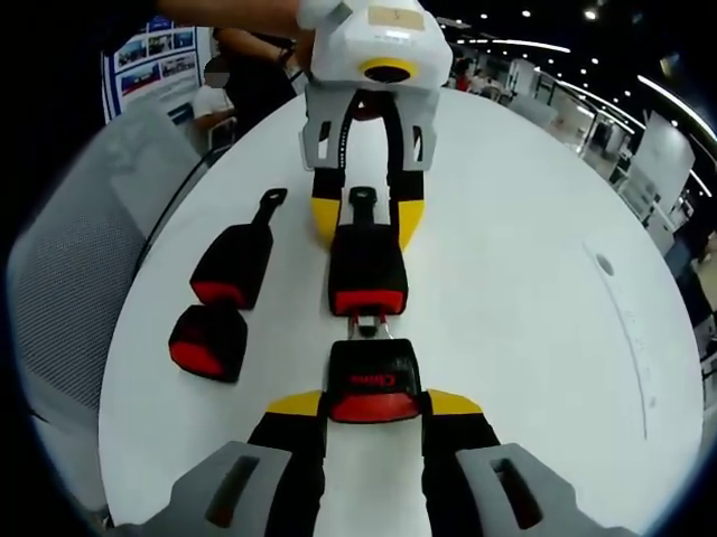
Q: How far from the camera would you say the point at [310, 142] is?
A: 14 centimeters.
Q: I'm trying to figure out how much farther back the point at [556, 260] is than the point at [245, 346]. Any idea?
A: 7 centimeters.
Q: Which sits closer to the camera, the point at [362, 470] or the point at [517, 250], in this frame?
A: The point at [362, 470].
